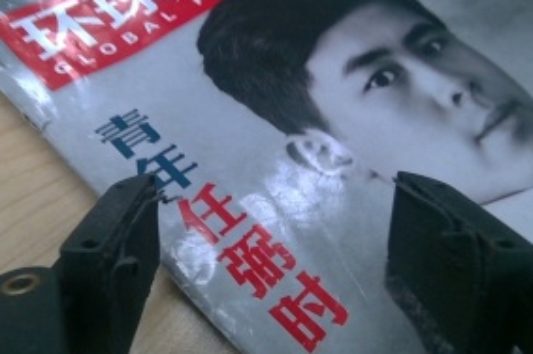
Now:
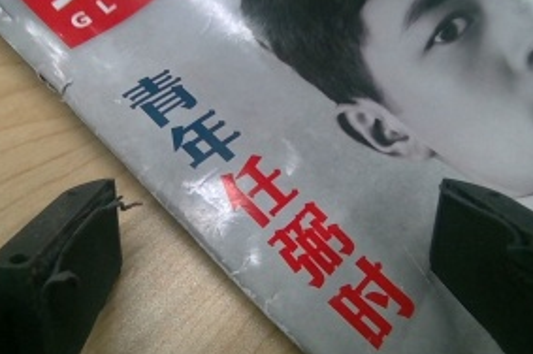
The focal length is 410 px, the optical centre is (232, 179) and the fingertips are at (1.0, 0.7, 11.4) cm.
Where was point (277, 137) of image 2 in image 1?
[230, 168]
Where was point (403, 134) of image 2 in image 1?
[348, 158]
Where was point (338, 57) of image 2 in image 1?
[287, 96]
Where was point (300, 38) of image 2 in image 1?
[254, 83]
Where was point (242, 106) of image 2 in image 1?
[200, 141]
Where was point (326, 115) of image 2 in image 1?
[276, 146]
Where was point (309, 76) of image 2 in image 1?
[262, 112]
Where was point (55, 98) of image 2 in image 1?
[37, 135]
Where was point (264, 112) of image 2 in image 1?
[220, 146]
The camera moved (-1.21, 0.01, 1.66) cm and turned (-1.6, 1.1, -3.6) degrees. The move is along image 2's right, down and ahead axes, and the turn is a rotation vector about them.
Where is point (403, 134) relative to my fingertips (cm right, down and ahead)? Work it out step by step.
In image 1: (348, 158)
Lens distortion: small
Corrected for the turn = (348, 158) rotated by (1.6, -1.1, 3.6) degrees = (341, 154)
Parallax in x = 341 - 403 = -62 px
Pixels from centre = 341 - 232 = 109 px
Depth = (focal length × move right - pixels from centre × move ahead) / parallax = (410 × (-1.21) - 109 × 1.66) / (-62) = (-496.1 - 180.94) / (-62) = -677.04 / (-62) = 10.9 cm
Right of the camera = (x - centre x) × depth / focal length = (403 - 232) × 10.9 / 410 = 4.5 cm
Down from the camera = (y - centre y) × depth / focal length = (134 - 179) × 10.9 / 410 = -1.2 cm
From the fingertips = (right, down, depth) - fingertips = (4.5, -1.2, 10.9) - (1.0, 0.7, 11.4) = (3.5, -1.9, -0.5) cm
Would the fingertips close on that exact spot? no
